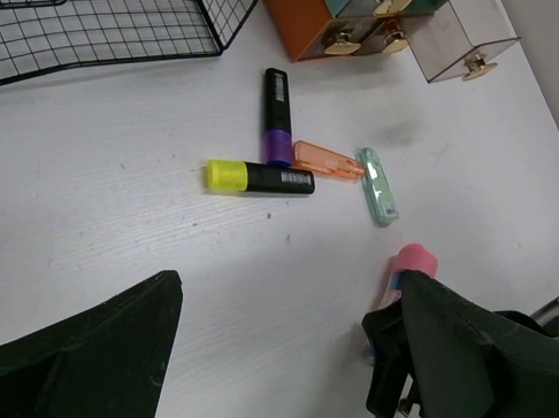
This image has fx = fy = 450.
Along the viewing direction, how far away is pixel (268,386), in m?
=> about 0.363 metres
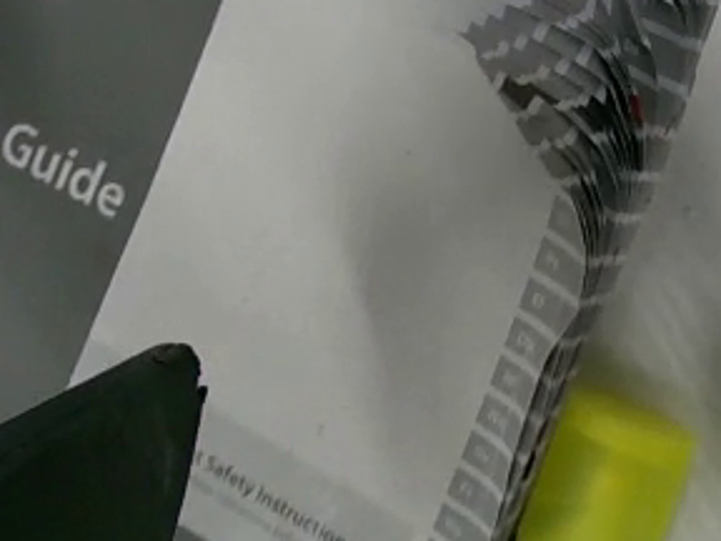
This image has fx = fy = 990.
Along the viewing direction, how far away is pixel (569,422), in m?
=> about 0.184 metres
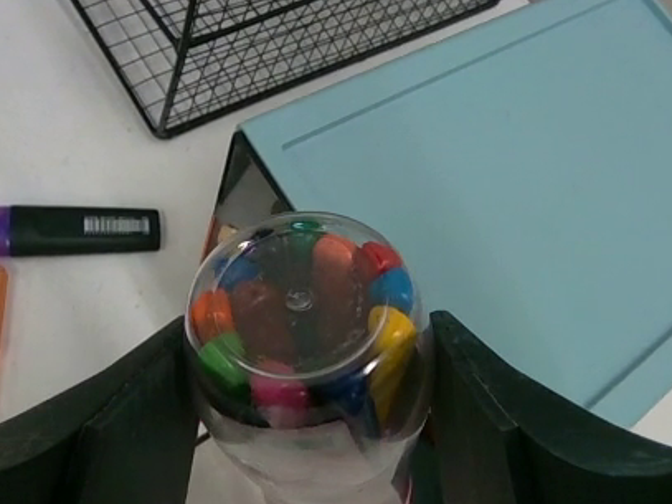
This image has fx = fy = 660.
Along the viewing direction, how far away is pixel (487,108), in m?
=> about 0.262 metres
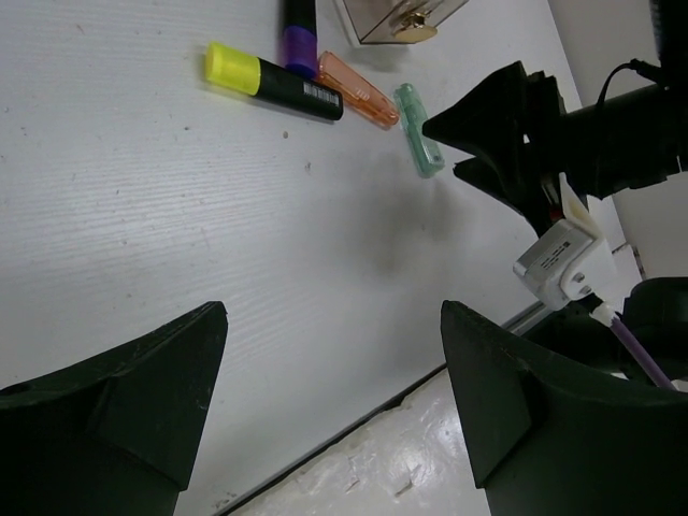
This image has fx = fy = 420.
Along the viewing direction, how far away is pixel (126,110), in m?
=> about 0.237 metres
